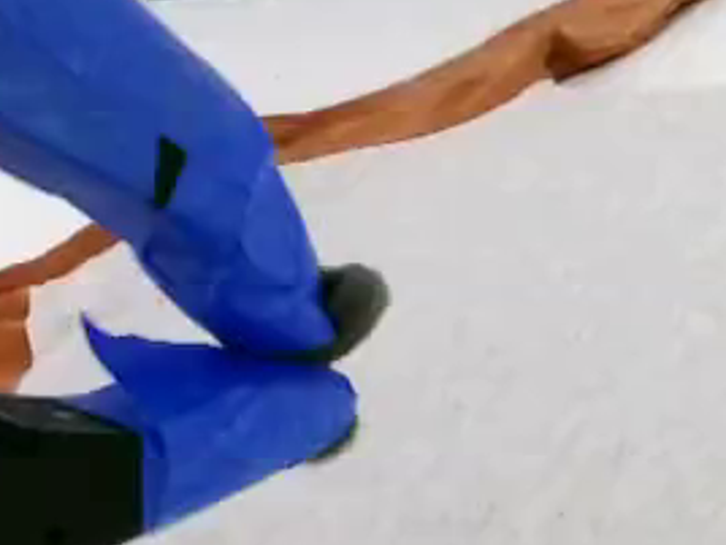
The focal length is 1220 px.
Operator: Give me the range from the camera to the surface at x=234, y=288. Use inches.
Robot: Looks like 4.5 inches.
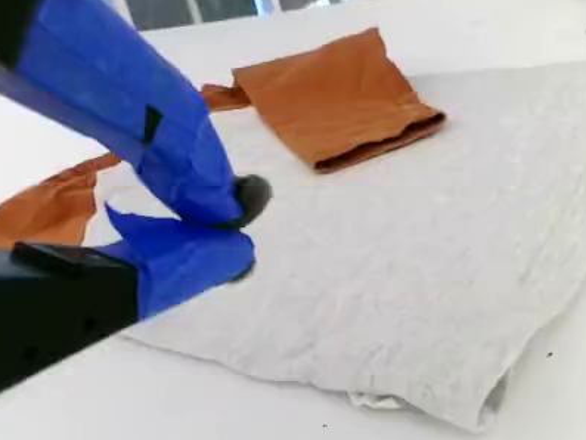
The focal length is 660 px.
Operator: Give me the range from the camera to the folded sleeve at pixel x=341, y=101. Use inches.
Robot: Looks like 17.4 inches.
